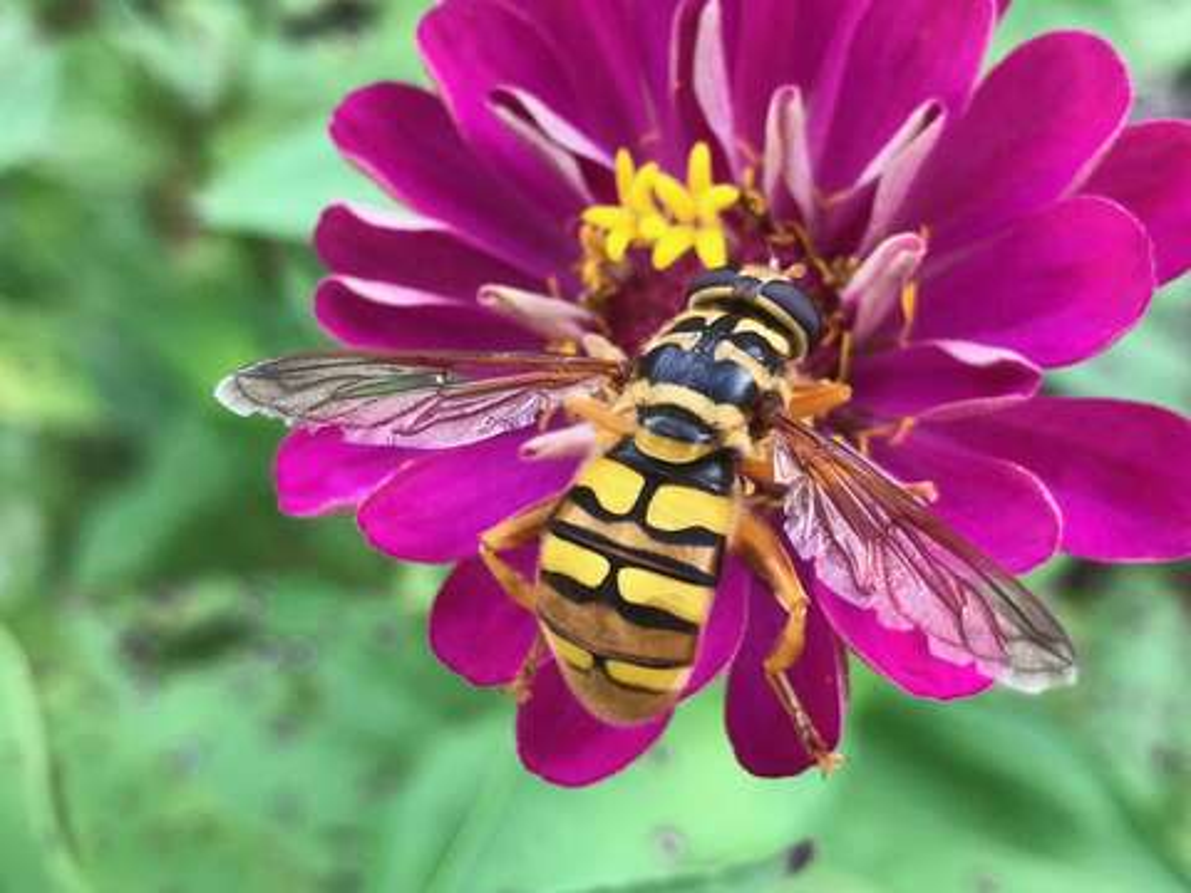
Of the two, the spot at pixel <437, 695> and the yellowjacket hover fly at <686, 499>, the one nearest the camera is the yellowjacket hover fly at <686, 499>.
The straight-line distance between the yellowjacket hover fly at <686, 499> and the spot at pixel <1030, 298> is 2.3 cm.
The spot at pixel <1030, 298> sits 13.0 cm from the camera.
